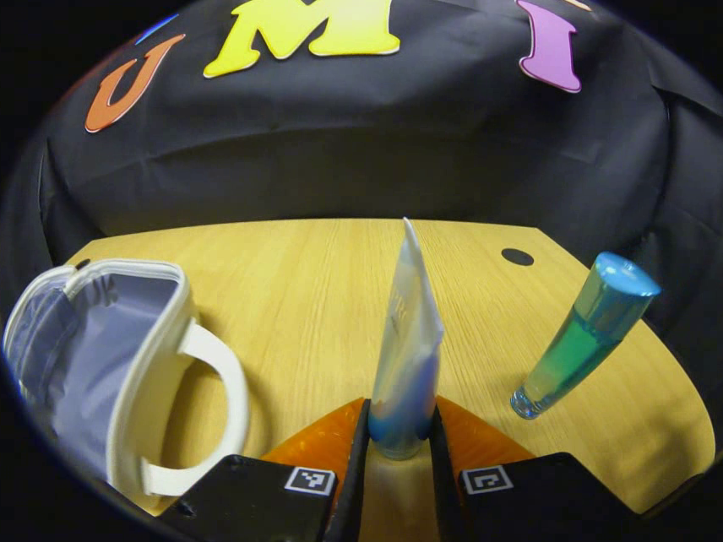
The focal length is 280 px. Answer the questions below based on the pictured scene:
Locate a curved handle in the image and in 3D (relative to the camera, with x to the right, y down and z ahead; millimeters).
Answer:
(236, 387), at (-80, 78, 137)

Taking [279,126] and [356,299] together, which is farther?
[279,126]

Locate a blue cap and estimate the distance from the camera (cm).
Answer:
(617, 290), 7.3 cm

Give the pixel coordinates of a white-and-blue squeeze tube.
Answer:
(406, 343)

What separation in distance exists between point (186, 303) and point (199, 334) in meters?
0.029

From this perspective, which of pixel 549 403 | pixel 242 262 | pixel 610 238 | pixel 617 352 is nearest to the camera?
pixel 549 403

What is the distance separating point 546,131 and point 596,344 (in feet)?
1.596

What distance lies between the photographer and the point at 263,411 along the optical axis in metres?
0.157

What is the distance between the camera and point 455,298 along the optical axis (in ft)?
0.882

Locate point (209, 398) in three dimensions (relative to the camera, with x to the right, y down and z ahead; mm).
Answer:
(-125, 107, 163)

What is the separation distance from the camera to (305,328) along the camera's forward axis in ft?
0.761

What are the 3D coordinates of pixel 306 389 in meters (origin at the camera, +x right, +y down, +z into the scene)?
(-0.043, 0.096, 0.175)

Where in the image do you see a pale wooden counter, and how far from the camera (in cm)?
[305,267], 32.6 cm

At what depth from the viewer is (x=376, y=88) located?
33.2 cm

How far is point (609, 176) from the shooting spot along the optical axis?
0.368 m

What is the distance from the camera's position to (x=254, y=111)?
1.134ft

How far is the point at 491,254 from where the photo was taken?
35.7cm

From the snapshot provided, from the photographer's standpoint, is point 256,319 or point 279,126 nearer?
point 256,319

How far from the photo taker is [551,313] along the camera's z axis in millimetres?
237

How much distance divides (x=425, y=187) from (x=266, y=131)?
0.973ft

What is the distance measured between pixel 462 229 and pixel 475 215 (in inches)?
2.48
